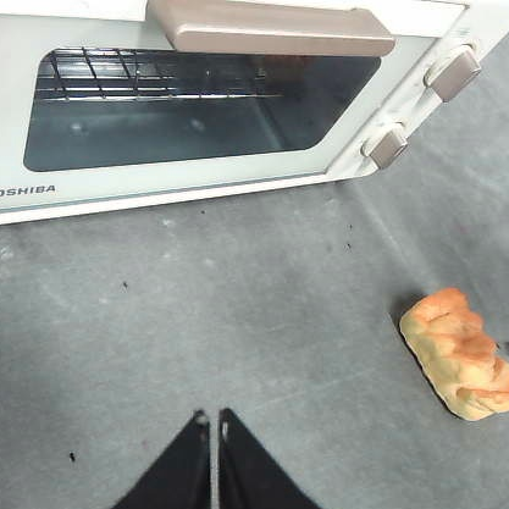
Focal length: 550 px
In the real world, how wide is the bread? Round it.
Around 6 centimetres
What's the real length of the bread, longest dimension? Round it.
Around 10 centimetres
Estimate the distance from the camera to the oven. Round it.
Around 46 centimetres
